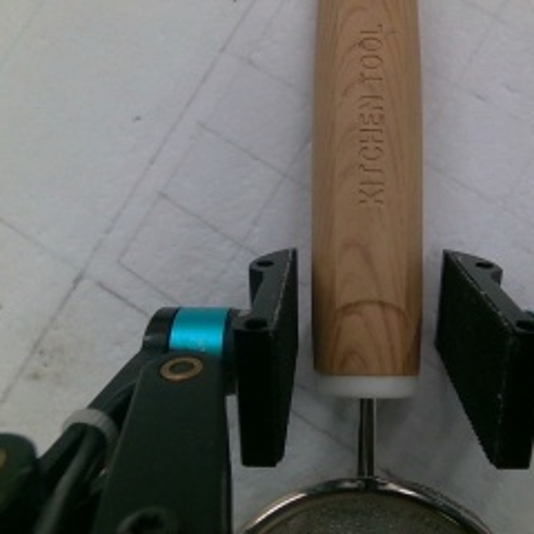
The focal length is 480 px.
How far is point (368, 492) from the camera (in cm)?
8.6
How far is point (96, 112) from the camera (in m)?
0.12
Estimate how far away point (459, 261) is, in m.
0.09
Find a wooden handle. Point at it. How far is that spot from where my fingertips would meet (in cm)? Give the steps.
Where the fingertips would meet: at (364, 299), depth ≈ 11.4 cm
Wooden handle: at (366, 114), depth ≈ 9.9 cm
Forward = object depth − fingertip depth = 9.9 − 11.4 = -1.5 cm
Right of the fingertips ≈ -0.1 cm
Down from the fingertips ≈ -3.9 cm
Total distance = √(forward² + right² + down²) = √((-1.5)² + (-0.1)² + (-3.9)²) = 4.2 cm
